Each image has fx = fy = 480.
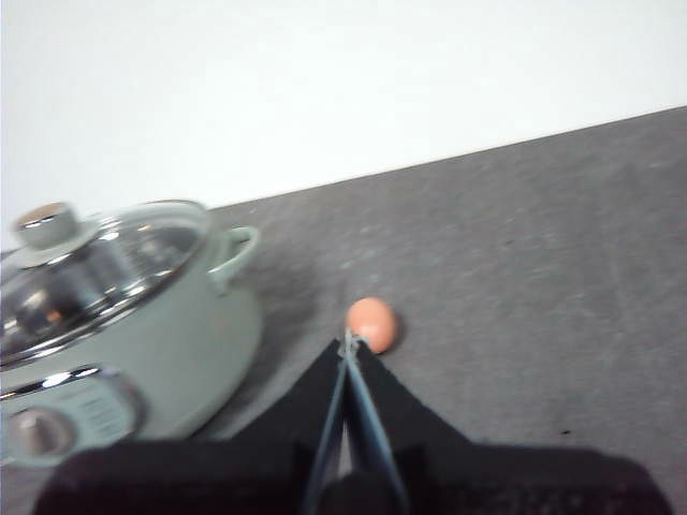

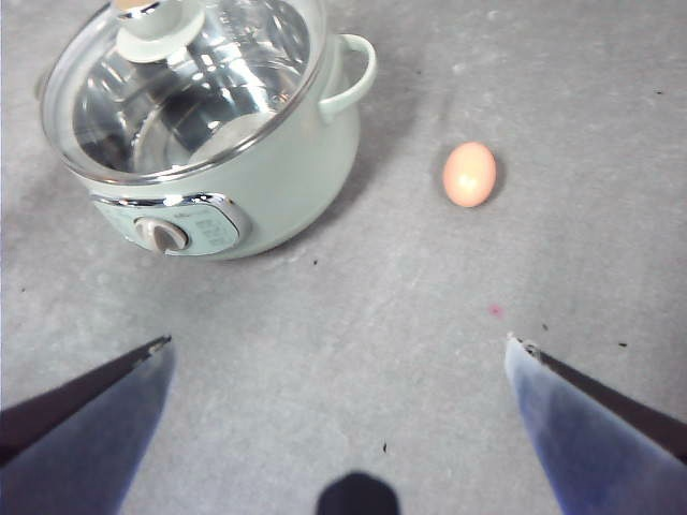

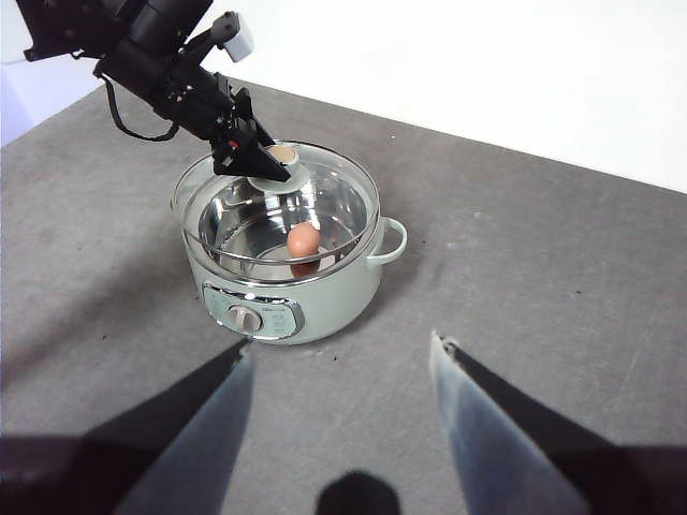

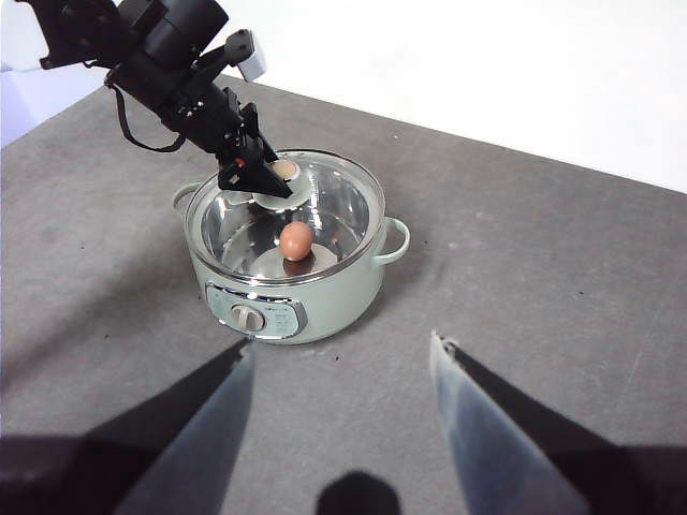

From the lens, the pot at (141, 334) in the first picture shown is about 34 cm away.
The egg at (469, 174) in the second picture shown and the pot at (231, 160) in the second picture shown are 19 cm apart.
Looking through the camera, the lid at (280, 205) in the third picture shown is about 65 cm away.
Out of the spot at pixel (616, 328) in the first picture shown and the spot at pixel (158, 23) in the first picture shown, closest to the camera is the spot at pixel (616, 328) in the first picture shown.
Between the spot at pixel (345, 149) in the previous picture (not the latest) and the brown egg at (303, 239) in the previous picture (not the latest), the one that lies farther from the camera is the spot at pixel (345, 149) in the previous picture (not the latest).
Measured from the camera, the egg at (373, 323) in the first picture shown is 41 cm away.
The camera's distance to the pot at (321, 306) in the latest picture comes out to 54 cm.
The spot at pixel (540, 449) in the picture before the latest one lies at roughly 8 cm from the camera.
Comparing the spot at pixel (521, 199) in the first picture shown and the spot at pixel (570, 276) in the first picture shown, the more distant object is the spot at pixel (521, 199) in the first picture shown.
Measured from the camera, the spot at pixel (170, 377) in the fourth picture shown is 58 cm away.
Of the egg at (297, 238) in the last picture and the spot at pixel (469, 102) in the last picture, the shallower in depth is the egg at (297, 238) in the last picture.
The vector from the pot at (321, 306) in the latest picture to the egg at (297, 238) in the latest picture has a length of 12 cm.
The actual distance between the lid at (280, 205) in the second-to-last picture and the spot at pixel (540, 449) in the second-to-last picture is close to 60 cm.
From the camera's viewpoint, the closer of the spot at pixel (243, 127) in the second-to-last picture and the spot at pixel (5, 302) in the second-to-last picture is the spot at pixel (243, 127) in the second-to-last picture.
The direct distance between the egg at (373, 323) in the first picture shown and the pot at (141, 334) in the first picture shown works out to 18 cm.
